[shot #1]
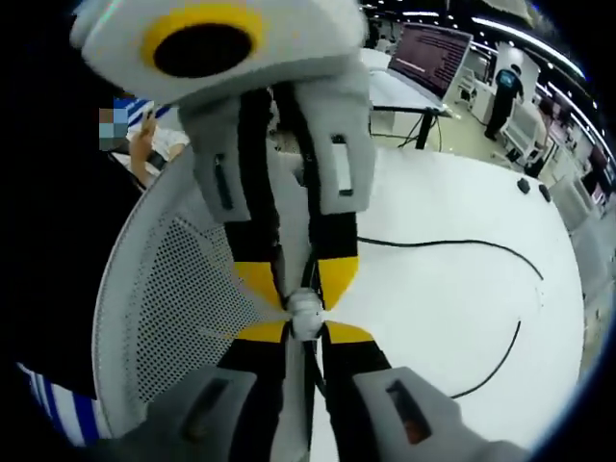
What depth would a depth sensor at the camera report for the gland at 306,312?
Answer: 10.1 cm
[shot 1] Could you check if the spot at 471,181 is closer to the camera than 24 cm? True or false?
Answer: false
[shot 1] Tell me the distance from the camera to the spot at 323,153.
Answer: 7.0 cm
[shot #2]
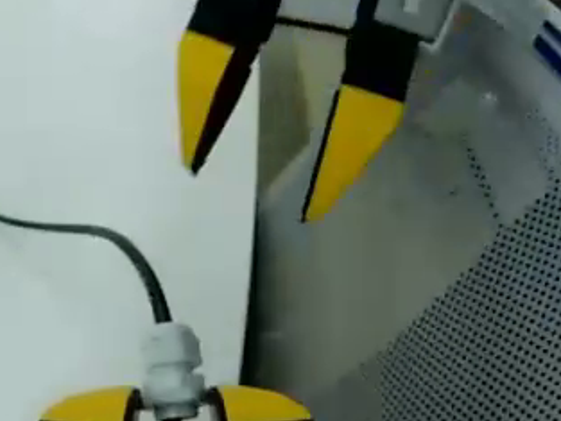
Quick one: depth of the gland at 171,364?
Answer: 10.5 cm
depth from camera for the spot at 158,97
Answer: 41.3 cm
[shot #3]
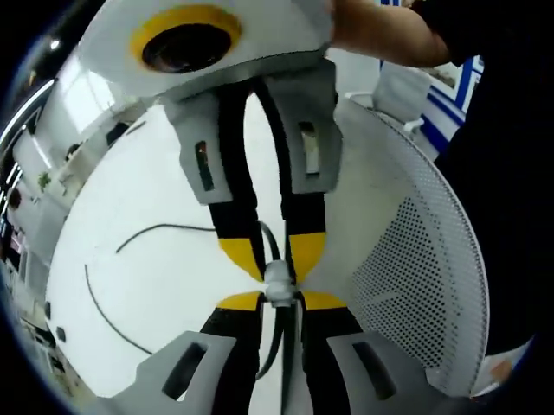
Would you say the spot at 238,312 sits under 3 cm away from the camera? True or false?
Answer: false
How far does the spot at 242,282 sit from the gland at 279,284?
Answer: 20.7 cm
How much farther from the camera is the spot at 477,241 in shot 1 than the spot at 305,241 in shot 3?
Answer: 23.8 cm
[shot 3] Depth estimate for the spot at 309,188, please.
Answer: 7.9 cm
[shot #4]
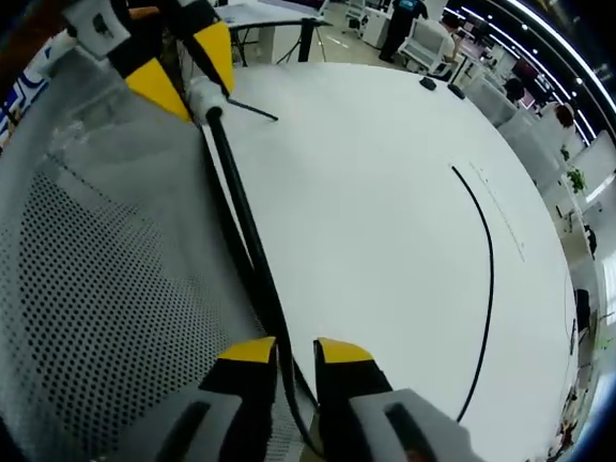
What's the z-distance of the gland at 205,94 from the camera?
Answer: 9.6 cm
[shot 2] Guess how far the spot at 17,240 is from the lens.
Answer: 26.5 cm
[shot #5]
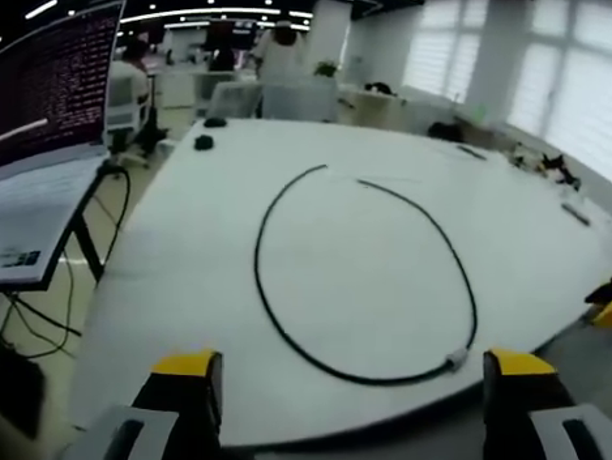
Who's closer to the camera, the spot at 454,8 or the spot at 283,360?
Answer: the spot at 283,360
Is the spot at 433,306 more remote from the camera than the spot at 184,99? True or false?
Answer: false
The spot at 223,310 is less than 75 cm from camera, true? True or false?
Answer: true
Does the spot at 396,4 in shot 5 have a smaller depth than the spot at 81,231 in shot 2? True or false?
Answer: false
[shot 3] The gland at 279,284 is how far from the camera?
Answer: 10.8 cm
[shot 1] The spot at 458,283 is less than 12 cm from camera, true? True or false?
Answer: false
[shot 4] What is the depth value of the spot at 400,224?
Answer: 31.3 cm
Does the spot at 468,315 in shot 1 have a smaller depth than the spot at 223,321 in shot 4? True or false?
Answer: false
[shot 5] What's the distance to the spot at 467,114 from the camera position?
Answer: 256.1 cm
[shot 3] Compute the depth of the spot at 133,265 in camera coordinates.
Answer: 31.5 cm
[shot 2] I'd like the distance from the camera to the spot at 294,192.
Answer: 35.3 cm
